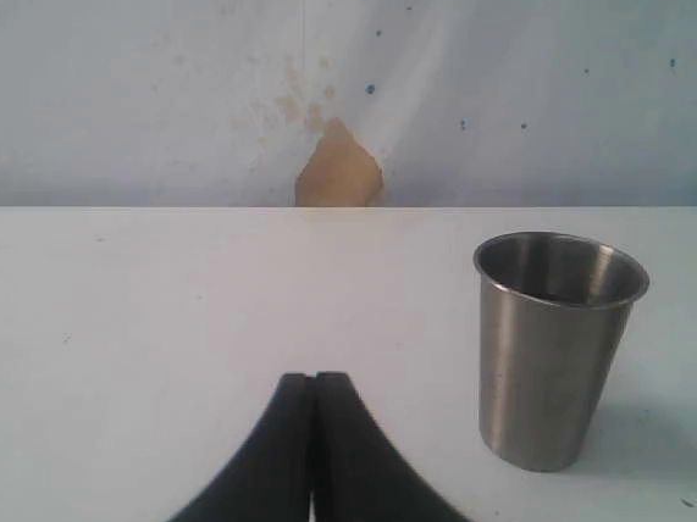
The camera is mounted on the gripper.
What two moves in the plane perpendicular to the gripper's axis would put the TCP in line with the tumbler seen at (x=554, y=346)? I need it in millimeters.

126 mm right and 85 mm down

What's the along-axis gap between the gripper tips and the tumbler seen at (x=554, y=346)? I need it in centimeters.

approximately 17.1 cm

